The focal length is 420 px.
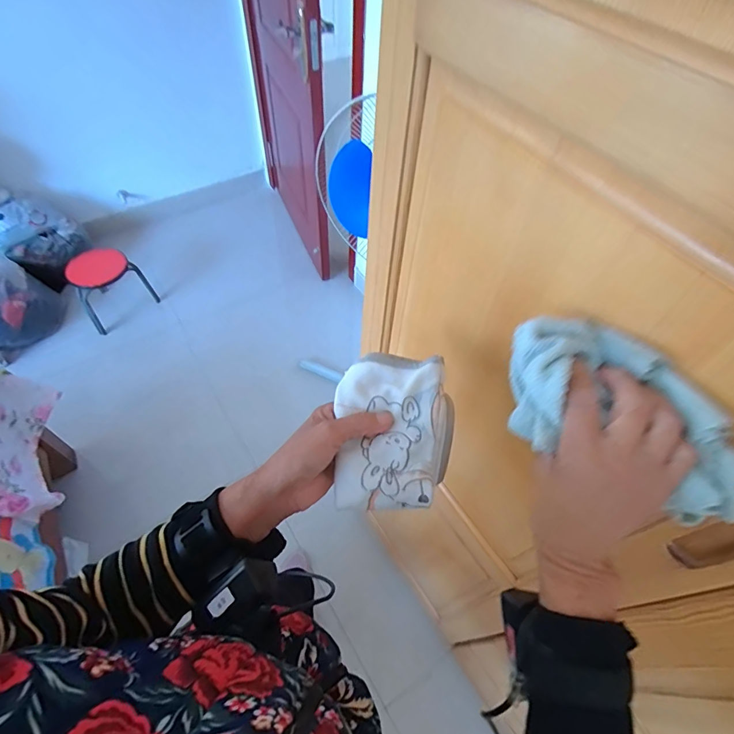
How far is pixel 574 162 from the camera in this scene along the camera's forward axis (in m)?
0.286

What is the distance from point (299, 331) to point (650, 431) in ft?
6.456

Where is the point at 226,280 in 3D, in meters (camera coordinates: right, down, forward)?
(-0.692, -0.425, 2.083)

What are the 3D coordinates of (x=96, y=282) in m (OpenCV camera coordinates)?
(-1.139, -0.355, 1.778)

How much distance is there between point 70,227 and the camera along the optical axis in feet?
6.451

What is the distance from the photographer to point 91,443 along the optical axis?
160.8 cm

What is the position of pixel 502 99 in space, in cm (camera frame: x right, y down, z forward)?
(9.9, -19.5, 30.8)

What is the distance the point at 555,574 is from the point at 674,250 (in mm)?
225

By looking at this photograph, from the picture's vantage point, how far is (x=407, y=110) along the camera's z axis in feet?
1.272

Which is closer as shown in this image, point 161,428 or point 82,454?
point 82,454

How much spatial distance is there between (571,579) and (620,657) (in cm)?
5.3

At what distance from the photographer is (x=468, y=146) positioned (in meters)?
0.353

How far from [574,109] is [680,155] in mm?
76

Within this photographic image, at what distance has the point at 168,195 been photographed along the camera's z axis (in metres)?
2.342

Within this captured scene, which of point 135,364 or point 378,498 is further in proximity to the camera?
point 135,364

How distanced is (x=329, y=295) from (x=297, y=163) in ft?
2.110

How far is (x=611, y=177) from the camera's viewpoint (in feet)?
0.876

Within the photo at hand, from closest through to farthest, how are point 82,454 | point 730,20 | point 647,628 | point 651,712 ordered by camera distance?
point 730,20, point 647,628, point 651,712, point 82,454

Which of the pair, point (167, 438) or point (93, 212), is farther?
point (93, 212)

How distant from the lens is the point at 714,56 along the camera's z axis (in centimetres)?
20.5

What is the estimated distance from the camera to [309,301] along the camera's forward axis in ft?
6.995

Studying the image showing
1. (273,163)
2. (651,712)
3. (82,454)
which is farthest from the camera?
(273,163)

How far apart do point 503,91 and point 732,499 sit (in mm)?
308
